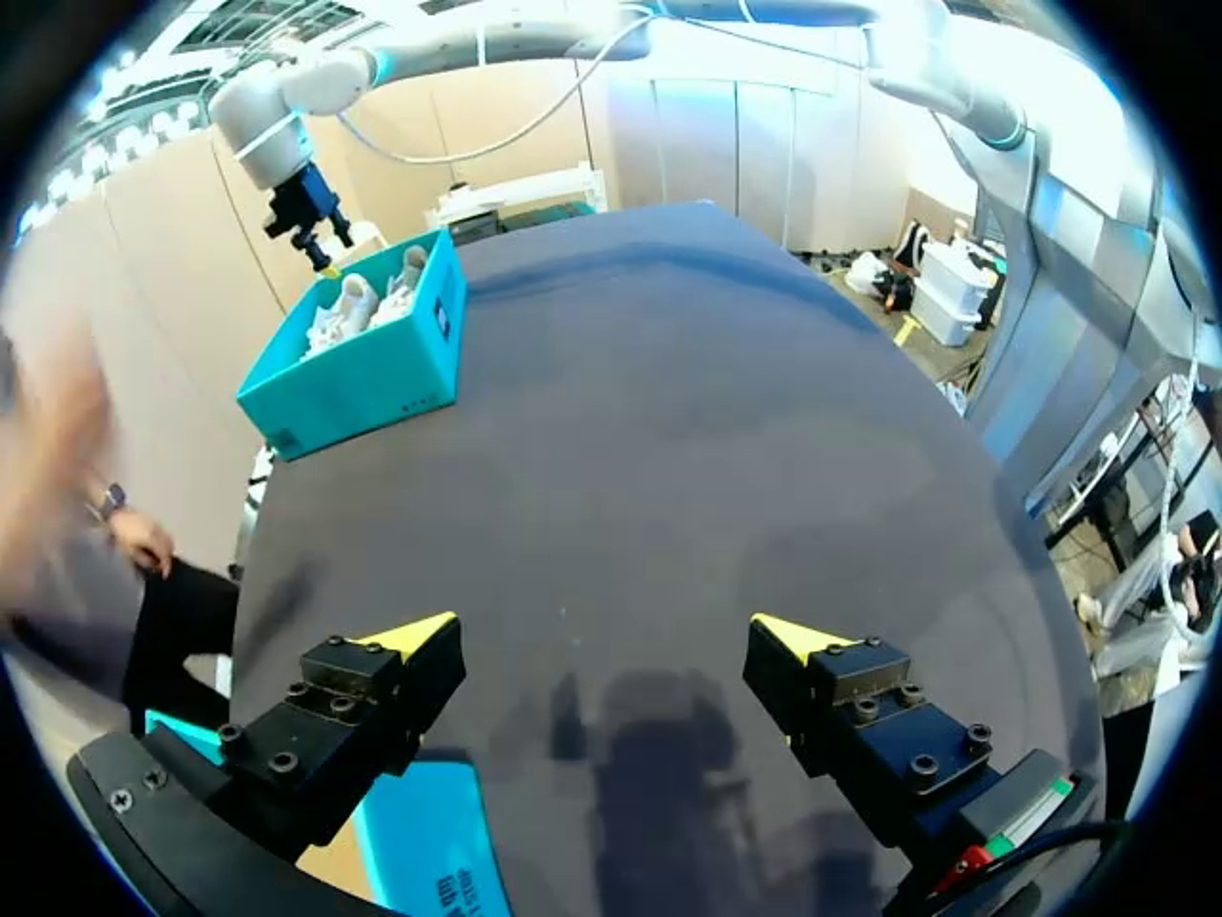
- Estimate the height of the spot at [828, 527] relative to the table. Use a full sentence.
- Relative to the table, the height of the spot at [828, 527] is 0 millimetres.
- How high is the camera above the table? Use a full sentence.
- The camera is 313 millimetres above the table.
